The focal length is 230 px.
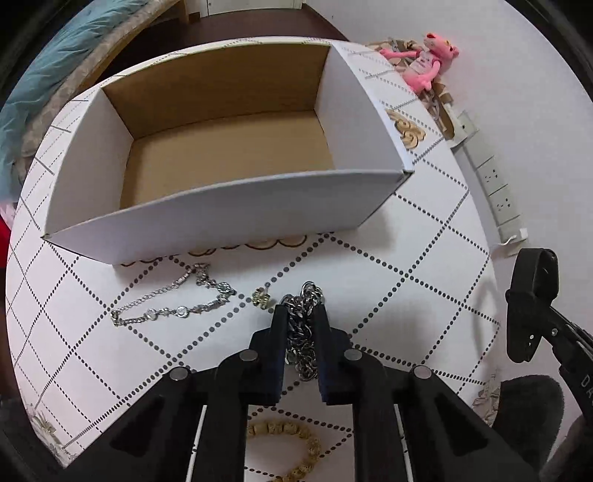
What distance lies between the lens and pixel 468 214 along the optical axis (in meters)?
0.17

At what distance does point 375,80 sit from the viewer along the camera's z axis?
0.675 ft

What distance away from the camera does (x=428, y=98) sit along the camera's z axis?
0.53 m

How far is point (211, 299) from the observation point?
0.422ft

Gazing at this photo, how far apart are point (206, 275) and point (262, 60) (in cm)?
15.2

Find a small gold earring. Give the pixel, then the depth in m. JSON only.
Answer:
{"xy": [261, 297], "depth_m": 0.132}

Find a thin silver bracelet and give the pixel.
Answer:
[174,300]

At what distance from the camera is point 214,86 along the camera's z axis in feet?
0.42

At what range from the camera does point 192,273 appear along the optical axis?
13.1 centimetres

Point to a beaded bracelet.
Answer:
(297, 441)

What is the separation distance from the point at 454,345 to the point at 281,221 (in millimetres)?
160

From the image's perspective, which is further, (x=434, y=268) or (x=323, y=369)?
(x=434, y=268)

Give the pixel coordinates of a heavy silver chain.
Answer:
(302, 330)

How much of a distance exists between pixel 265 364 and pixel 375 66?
34.5 centimetres

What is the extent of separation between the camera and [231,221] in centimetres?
10.2

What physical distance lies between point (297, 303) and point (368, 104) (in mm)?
118

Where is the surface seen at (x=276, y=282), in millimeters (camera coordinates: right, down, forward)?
(-13, 19, 136)

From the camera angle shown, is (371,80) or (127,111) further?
(371,80)

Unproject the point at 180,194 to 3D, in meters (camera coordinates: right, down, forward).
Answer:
(-0.040, -0.020, 0.068)

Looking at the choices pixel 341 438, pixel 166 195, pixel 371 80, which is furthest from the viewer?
pixel 371 80

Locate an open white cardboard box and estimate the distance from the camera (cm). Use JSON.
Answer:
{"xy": [230, 208], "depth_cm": 8.7}

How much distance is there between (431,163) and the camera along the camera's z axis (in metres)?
0.18
